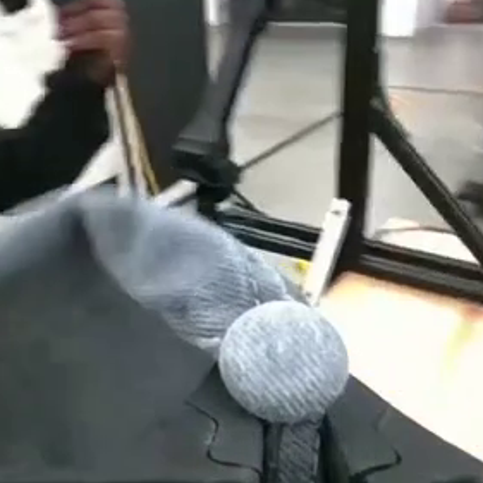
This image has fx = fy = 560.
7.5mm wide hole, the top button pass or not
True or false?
false
